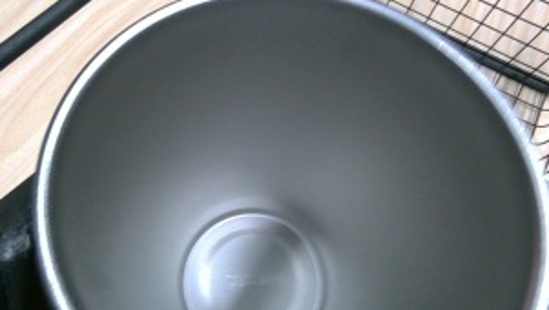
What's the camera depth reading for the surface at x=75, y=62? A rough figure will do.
about 216 millimeters
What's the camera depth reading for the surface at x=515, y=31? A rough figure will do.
about 260 millimeters
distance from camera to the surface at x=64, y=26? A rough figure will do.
about 227 millimeters
